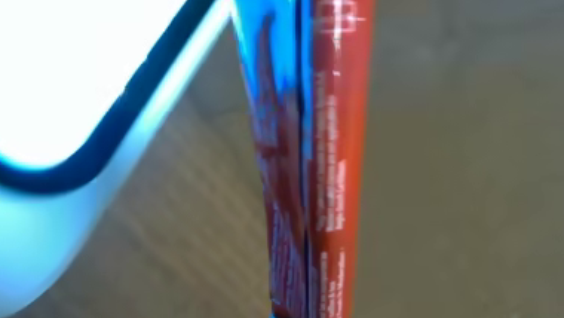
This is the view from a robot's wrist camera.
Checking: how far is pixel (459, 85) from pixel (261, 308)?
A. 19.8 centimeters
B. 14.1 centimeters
B
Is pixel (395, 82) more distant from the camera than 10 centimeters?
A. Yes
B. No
A
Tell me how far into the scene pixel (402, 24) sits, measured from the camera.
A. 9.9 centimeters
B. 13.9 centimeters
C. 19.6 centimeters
C
